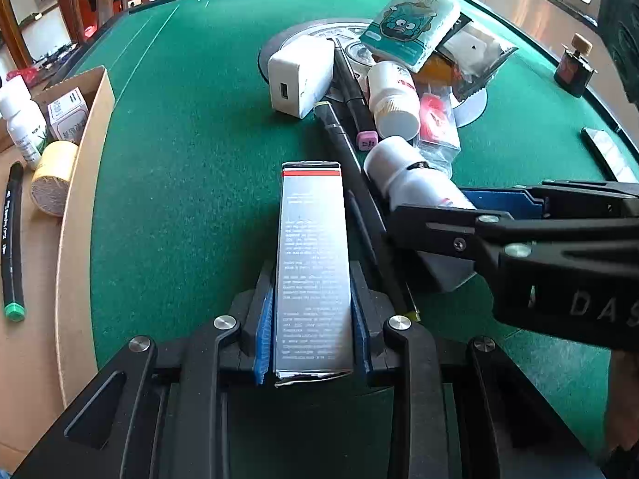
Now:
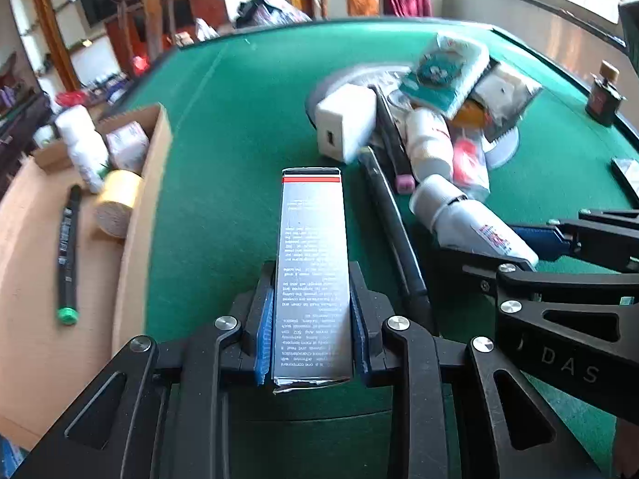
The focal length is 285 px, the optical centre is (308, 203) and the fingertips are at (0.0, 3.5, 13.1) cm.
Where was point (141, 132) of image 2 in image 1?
[80, 98]
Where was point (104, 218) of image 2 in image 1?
[41, 196]
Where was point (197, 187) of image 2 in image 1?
[142, 153]
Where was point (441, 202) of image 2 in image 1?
[398, 166]
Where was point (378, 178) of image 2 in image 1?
[337, 134]
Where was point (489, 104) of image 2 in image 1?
[459, 60]
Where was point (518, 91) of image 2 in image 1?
[491, 49]
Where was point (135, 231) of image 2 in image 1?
[69, 206]
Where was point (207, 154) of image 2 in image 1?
[151, 117]
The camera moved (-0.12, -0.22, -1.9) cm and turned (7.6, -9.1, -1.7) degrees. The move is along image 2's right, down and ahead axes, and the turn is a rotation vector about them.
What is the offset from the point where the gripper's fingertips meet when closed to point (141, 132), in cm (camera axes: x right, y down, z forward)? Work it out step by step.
Same point in image 1: (80, 98)
Lens distortion: too large to triangulate
Estimated depth ≈ 22.1 cm
Right of the camera ≈ -15.2 cm
Down from the camera ≈ -6.4 cm
From the fingertips = (right, down, depth) − fingertips = (-15.2, -6.4, 22.1) − (0.0, 3.5, 13.1) = (-15.2, -9.9, 9.0) cm
Is that point where the fingertips would close? no
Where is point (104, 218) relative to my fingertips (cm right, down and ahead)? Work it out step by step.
Same point in image 1: (41, 196)
Lens distortion: too large to triangulate
Estimated depth ≈ 16.1 cm
Right of the camera ≈ -14.2 cm
Down from the camera ≈ 1.1 cm
From the fingertips = (right, down, depth) − fingertips = (-14.2, 1.1, 16.1) − (0.0, 3.5, 13.1) = (-14.2, -2.4, 3.0) cm
Is that point where the fingertips would close? no
